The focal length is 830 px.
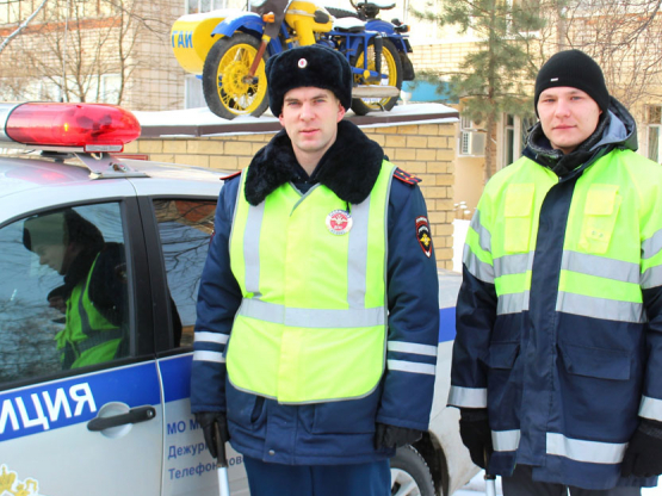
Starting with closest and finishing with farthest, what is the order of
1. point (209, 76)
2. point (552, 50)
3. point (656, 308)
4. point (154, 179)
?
point (656, 308)
point (154, 179)
point (209, 76)
point (552, 50)

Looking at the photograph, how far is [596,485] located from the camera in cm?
228

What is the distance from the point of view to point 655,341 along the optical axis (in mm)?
2244

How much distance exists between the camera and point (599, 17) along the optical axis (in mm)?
7248

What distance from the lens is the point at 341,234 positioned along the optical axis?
239 centimetres

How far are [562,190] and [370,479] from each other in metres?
1.01

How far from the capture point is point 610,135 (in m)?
2.39

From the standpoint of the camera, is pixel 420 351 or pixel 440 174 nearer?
pixel 420 351

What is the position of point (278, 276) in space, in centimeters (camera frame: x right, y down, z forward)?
(-15, 8, 241)

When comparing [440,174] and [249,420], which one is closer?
[249,420]

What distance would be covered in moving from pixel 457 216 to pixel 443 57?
14.8 feet

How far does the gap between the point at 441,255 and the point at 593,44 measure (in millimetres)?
2715

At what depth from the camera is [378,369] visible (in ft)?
7.78

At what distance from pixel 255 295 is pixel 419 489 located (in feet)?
4.01

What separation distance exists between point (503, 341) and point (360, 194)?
608mm

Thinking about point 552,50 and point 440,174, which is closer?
point 440,174

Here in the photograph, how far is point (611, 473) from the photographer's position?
2293 mm

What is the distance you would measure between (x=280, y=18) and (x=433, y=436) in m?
5.20

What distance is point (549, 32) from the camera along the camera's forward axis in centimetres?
1427

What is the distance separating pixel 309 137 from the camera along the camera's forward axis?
2.46m

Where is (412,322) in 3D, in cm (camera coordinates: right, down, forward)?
(23, 21, 236)

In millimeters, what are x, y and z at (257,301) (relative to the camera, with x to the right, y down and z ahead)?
(-220, 158, 2463)

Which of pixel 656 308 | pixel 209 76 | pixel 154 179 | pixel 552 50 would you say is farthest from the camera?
pixel 552 50
